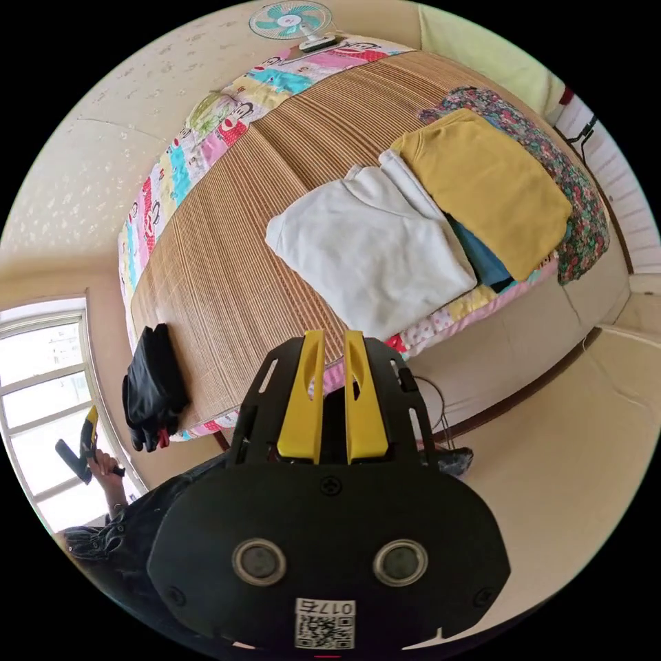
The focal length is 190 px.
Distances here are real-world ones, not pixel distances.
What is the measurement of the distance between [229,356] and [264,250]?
28.2cm

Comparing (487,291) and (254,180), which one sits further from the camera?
(254,180)

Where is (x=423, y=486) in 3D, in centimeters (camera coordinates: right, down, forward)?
(2.6, 4.2, 4.2)

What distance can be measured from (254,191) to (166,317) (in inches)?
21.76

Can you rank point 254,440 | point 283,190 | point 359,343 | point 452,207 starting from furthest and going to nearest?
point 283,190 → point 452,207 → point 359,343 → point 254,440

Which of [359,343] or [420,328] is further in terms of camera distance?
[420,328]

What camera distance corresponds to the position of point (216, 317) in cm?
47.2

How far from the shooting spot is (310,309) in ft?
1.236

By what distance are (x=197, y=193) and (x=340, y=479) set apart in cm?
82.1

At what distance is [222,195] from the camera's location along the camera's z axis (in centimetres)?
42.3

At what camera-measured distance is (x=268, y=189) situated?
374 mm

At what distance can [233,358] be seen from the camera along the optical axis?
469 millimetres

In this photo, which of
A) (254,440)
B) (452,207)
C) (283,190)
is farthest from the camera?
(283,190)

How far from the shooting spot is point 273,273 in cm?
39.5

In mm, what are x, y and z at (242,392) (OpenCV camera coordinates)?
(-239, 143, 473)

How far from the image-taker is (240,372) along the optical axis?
1.530 ft

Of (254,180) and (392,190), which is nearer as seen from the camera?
(392,190)

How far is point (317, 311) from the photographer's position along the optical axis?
372mm

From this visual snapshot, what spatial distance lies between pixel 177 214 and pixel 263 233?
1.629ft

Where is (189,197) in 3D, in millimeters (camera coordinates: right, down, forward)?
(-517, -510, 474)

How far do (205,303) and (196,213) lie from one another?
1.066ft

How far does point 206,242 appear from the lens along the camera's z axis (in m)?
0.457
